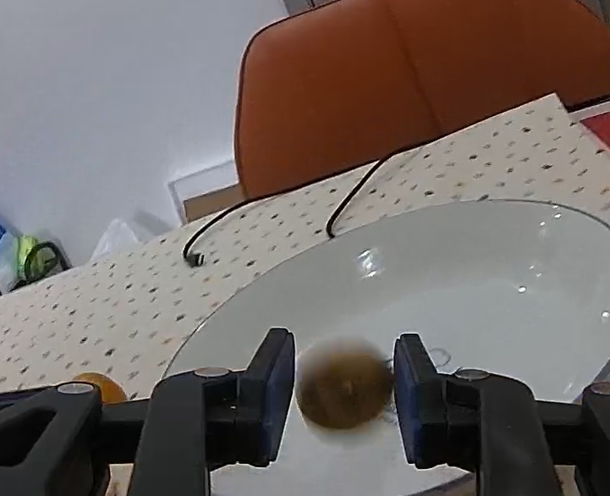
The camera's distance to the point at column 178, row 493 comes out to 0.07 m.
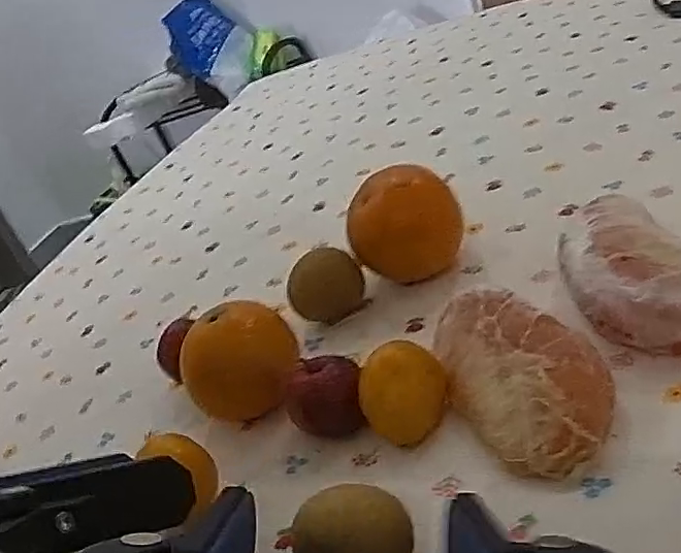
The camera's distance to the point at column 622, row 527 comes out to 0.15 m.
